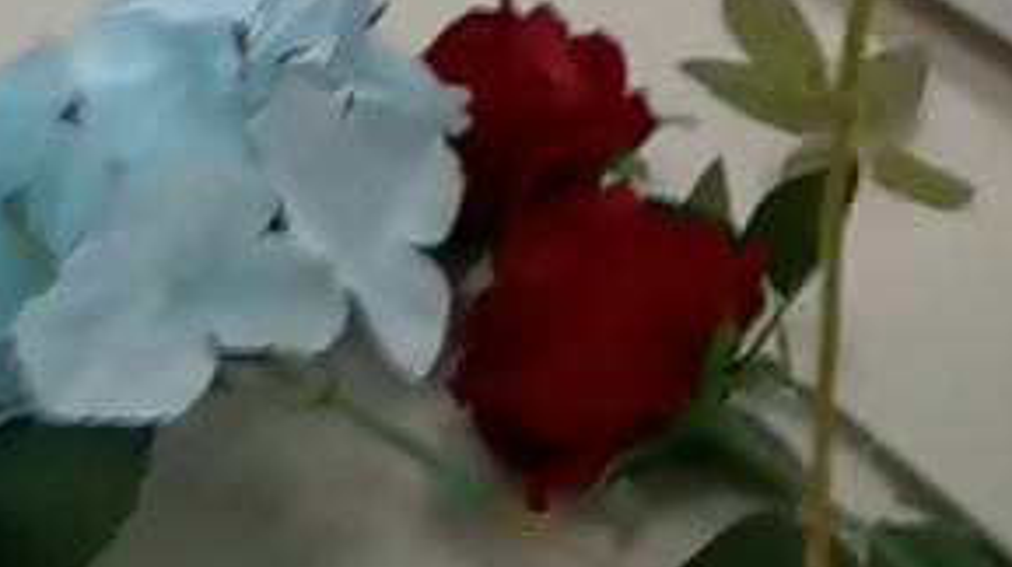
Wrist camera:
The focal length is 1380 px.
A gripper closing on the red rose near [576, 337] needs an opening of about 8.1 centimeters.
